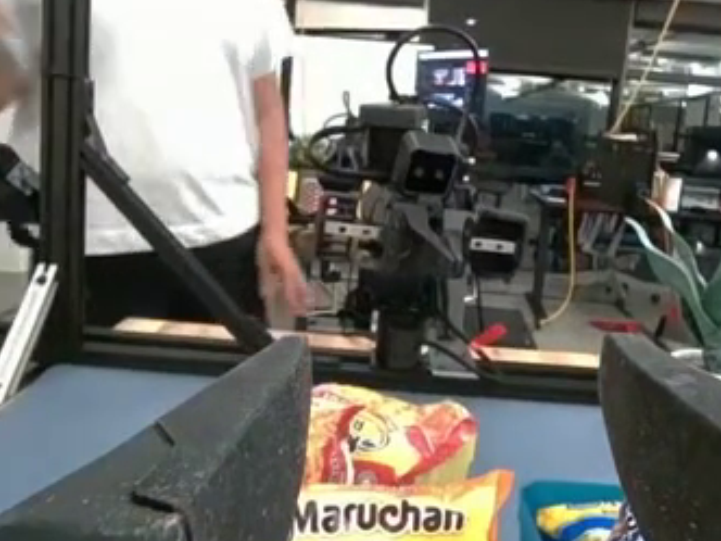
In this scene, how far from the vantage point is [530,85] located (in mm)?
3923

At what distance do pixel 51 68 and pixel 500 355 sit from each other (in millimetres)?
525

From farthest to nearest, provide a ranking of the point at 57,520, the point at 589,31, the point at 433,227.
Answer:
1. the point at 589,31
2. the point at 433,227
3. the point at 57,520

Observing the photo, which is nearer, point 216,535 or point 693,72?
point 216,535

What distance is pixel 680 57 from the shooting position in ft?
13.056

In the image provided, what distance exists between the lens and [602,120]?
3.937 metres

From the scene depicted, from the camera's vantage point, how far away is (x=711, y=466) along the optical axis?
0.241ft

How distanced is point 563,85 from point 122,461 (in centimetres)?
416.0

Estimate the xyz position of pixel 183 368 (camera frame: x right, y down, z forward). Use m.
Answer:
(-0.179, 0.099, 0.737)

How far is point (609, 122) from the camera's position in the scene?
156.45 inches

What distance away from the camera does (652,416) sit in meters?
0.086

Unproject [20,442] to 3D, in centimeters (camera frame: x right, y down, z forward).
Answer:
(-24.8, 12.6, 53.7)

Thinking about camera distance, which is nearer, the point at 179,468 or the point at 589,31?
the point at 179,468

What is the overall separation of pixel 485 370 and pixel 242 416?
0.681 m

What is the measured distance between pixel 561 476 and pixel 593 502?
0.355 ft

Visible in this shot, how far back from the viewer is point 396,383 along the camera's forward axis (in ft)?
2.376

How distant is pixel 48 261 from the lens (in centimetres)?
72.7

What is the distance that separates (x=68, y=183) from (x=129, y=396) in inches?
8.88

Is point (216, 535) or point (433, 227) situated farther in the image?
point (433, 227)

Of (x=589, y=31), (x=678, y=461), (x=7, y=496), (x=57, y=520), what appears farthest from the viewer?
(x=589, y=31)

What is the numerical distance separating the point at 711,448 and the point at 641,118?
438.4 centimetres

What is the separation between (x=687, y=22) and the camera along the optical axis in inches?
155.24

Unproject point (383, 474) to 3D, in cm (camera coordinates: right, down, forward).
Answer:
(1.4, 11.5, 40.1)
